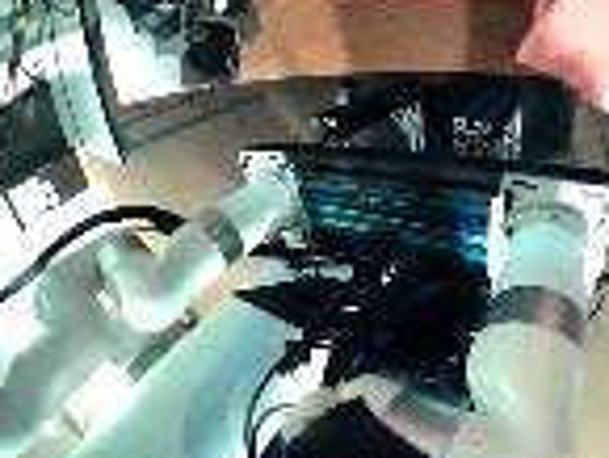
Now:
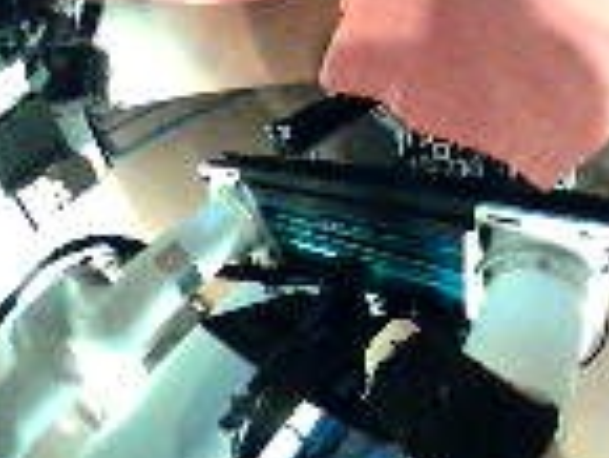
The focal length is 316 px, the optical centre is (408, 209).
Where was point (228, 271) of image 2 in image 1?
[262, 249]
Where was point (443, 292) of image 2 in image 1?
[467, 257]
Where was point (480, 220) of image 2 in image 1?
[505, 187]
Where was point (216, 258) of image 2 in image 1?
[256, 233]
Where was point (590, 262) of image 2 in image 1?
[589, 217]
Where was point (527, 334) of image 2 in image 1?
[549, 260]
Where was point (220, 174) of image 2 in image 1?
[262, 157]
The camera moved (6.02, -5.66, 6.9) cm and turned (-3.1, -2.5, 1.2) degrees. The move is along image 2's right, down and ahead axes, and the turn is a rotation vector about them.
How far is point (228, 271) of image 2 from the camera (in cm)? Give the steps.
Match in image 1: (262, 249)
Lens distortion: too large to triangulate
Depth ≈ 48.1 cm
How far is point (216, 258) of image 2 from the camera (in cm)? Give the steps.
Match in image 1: (256, 233)
Lens distortion: too large to triangulate
Depth ≈ 41.8 cm
